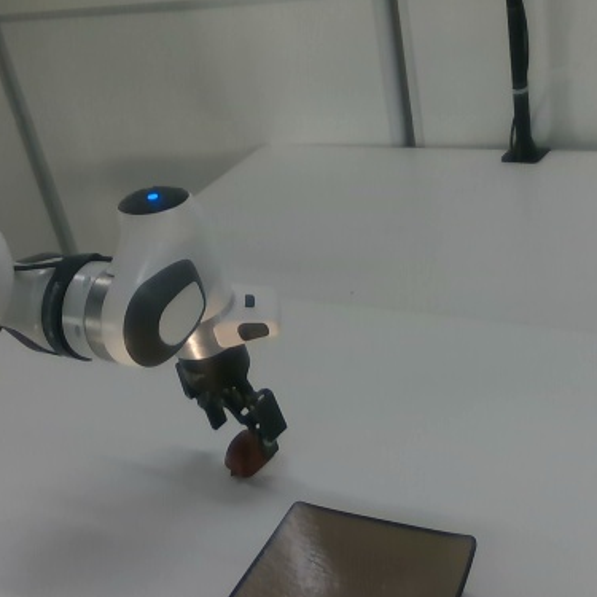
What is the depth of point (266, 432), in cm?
107.4
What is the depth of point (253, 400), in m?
1.055
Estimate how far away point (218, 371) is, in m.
1.042
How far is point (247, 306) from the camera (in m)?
1.018
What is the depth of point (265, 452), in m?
1.119
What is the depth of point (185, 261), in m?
0.933
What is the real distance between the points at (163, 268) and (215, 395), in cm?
23.8
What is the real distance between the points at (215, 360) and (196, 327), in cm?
5.6
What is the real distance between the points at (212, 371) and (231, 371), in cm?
2.2
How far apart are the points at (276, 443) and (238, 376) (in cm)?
10.5
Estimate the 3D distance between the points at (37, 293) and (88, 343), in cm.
7.0
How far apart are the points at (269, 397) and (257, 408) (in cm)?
2.0
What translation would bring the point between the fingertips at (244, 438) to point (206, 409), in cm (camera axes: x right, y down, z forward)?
-4.6, -3.4, -0.1
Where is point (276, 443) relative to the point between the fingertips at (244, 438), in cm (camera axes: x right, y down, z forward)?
4.0, 0.2, -4.5
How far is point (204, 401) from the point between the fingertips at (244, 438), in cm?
7.1
